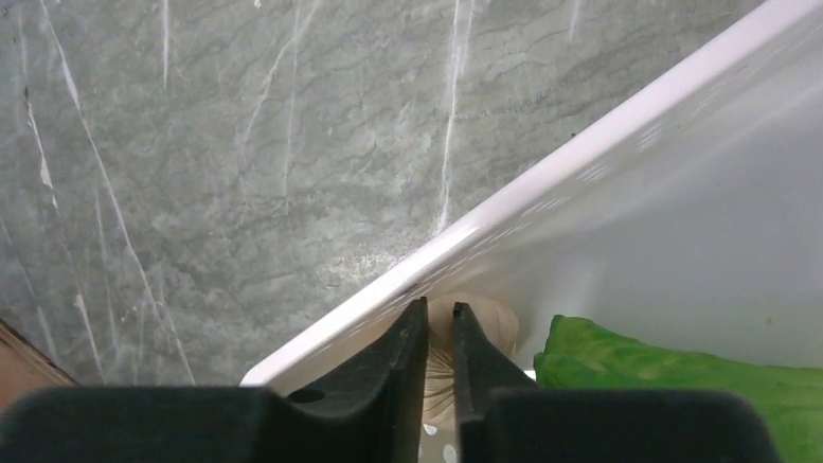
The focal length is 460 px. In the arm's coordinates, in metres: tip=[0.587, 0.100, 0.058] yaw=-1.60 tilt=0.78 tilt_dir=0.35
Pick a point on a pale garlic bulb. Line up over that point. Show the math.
Pale garlic bulb: at (497, 320)
Going straight down, the gripper lands at: (469, 289)
Error right in the picture ≈ 0.013 m
Error up in the picture ≈ -0.009 m
Picture right, in the arm's axes = (cos(yaw), sin(yaw)) = (cos(-1.60), sin(-1.60)) = (-0.029, -1.000)
Picture up, in the arm's axes = (-sin(yaw), cos(yaw)) = (1.000, -0.029)
Move = error right * picture right + error up * picture up = 0.013 * (-0.029, -1.000) + (-0.009) * (1.000, -0.029) = (-0.009, -0.013) m
New position = tip + move = (0.587, 0.100) + (-0.009, -0.013) = (0.578, 0.087) m
Distance to move = sqrt((-0.009)^2 + (-0.013)^2) = 0.016 m
Already lined up (within 0.02 m)? 0.016 < 0.02, so yes
